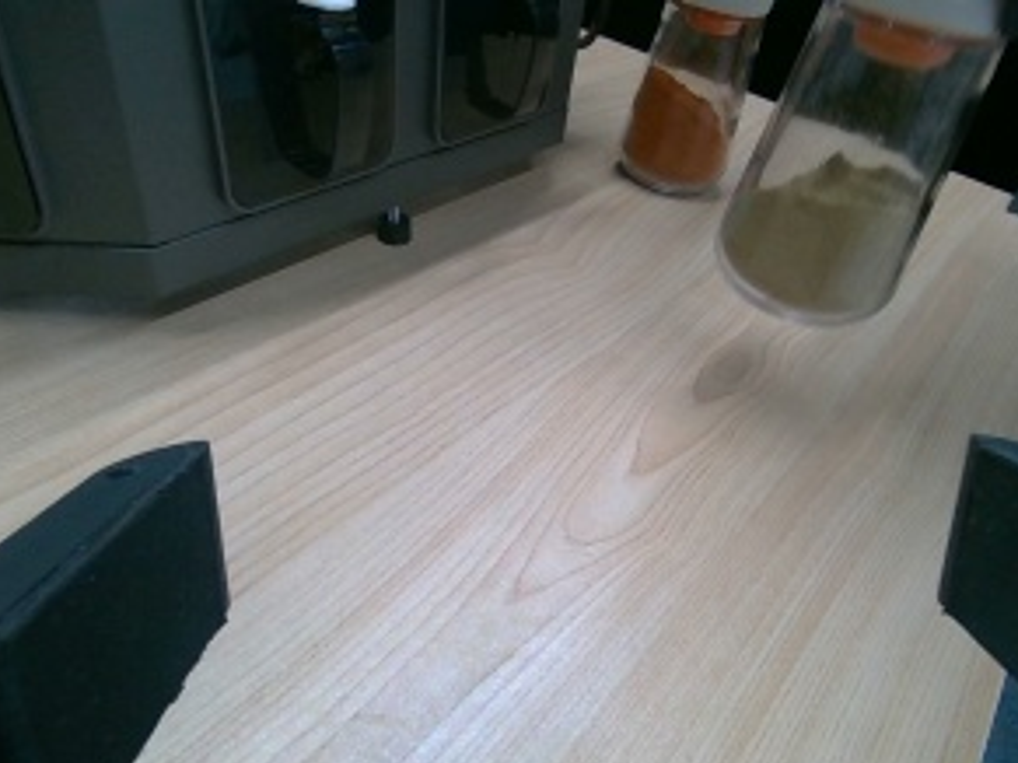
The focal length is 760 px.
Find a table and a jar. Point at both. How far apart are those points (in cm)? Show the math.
Table: pixel (495, 526), depth ≈ 27.4 cm
Jar: pixel (848, 173), depth ≈ 27.1 cm
Gap across the image ≈ 18.0 cm
Depth gap = 27.4 − 27.1 = 0.3 cm
Total distance = √(gap across the image² + depth gap²) = √(18.0² + 0.3²) = 18.0 cm
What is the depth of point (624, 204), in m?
0.48
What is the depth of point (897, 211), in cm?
27.6
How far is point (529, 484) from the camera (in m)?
0.29
